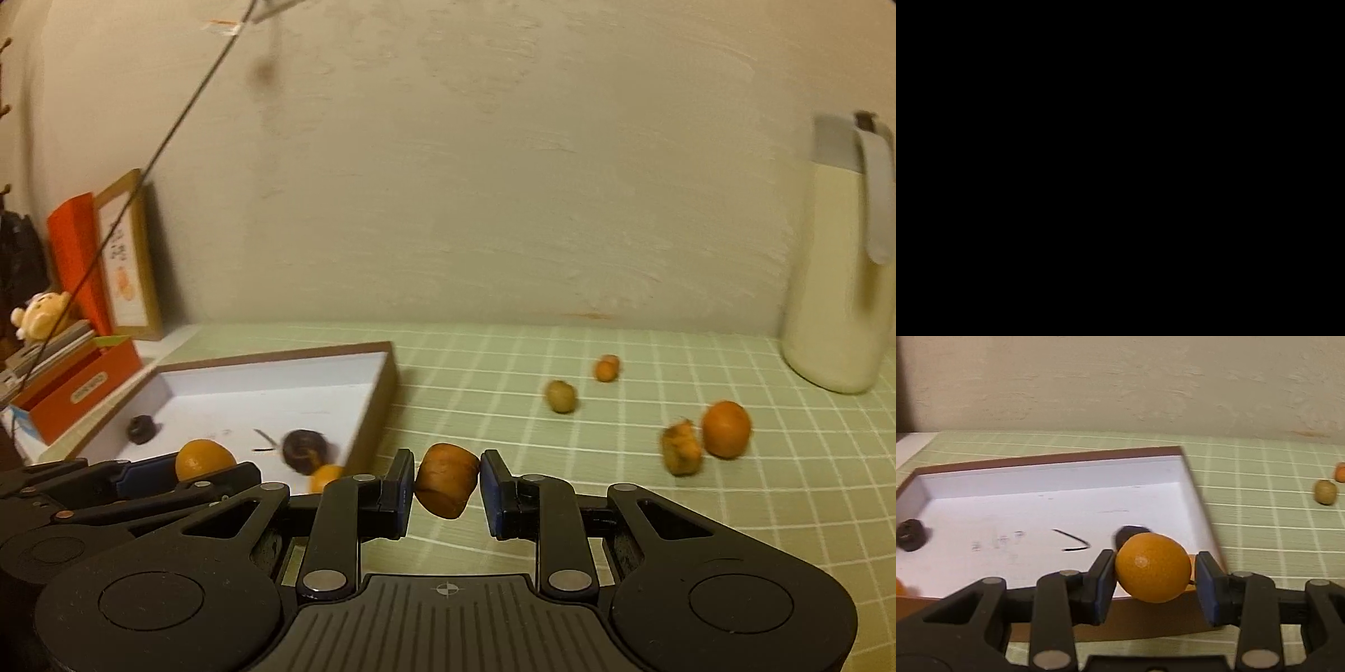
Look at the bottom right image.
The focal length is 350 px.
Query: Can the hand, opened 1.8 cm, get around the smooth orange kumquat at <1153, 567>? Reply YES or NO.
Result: NO.
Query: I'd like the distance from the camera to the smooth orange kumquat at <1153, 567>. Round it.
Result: Around 14 cm.
